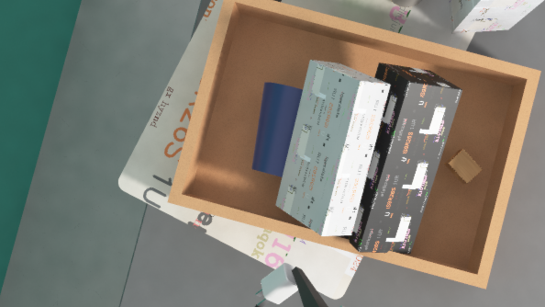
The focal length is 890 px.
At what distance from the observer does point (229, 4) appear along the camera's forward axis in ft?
3.44

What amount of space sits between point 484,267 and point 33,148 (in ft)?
3.28

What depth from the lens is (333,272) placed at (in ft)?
3.63

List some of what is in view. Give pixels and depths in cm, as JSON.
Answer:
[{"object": "box", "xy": [404, 158], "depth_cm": 98.6}]

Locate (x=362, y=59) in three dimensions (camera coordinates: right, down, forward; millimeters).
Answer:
(113, -117, 1111)

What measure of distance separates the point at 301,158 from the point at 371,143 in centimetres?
8.5

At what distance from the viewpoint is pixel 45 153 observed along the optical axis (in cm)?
176.8

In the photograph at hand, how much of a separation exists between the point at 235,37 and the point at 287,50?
0.222 ft

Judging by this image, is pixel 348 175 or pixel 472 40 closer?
pixel 348 175

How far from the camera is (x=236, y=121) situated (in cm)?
111.6

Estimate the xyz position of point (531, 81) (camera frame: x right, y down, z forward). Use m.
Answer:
(0.301, -0.084, 1.029)

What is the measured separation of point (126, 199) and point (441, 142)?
900 millimetres

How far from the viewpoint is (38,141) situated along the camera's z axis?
68.74 inches

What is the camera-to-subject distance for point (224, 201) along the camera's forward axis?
3.652 ft

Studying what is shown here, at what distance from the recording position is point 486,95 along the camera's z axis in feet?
3.62

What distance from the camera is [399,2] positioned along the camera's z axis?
109.0 cm
